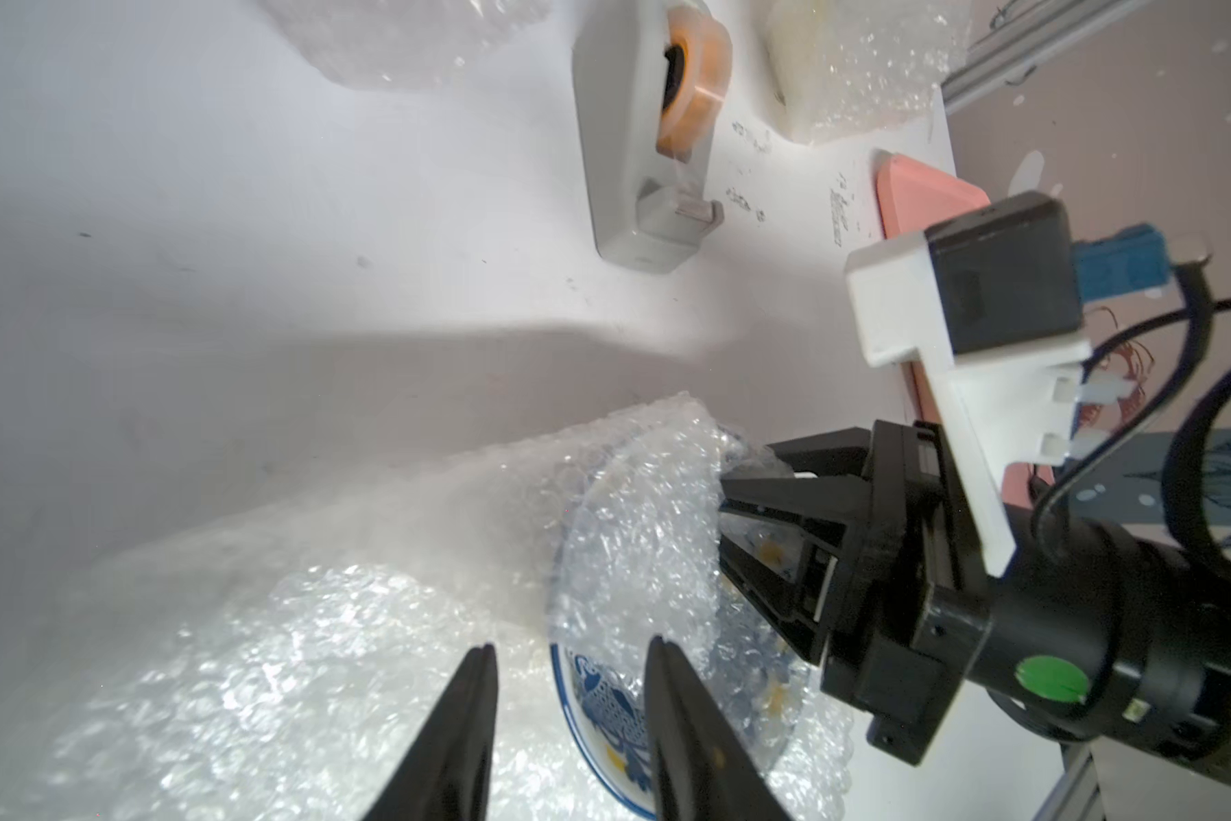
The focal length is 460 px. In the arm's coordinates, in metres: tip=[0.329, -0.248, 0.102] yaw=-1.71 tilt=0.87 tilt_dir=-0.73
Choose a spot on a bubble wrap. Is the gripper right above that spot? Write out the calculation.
Bubble wrap: at (864, 58)
Where the gripper would land: (439, 600)
Gap right in the image ≈ 0.203 m
Gap up in the image ≈ 0.267 m
Image right, in the arm's axes = (cos(yaw), sin(yaw)) = (cos(-1.71), sin(-1.71)) = (-0.139, -0.990)
Image up, in the arm's axes = (-sin(yaw), cos(yaw)) = (0.990, -0.139)
Move = gap right · image right + gap up · image up = 0.203 · (-0.139, -0.990) + 0.267 · (0.990, -0.139) = (0.236, -0.238) m
Goal = tip + move = (0.329, -0.248) + (0.236, -0.238) = (0.565, -0.486) m
Distance to move = √(0.236² + (-0.238)²) = 0.335 m
Lined up (within 0.02 m)? 0.335 ≥ 0.02, so no
